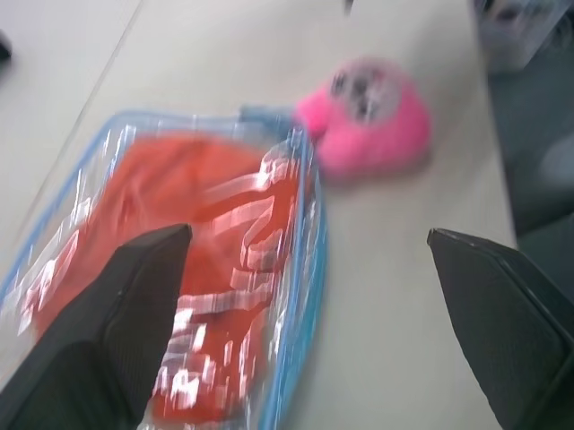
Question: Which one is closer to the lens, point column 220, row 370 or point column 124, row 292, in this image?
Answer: point column 124, row 292

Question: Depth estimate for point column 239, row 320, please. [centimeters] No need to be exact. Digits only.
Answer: 21

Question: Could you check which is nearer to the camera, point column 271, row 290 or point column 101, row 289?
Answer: point column 101, row 289

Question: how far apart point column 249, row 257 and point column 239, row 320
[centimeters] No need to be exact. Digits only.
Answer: 4

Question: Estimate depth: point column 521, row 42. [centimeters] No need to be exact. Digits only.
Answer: 94

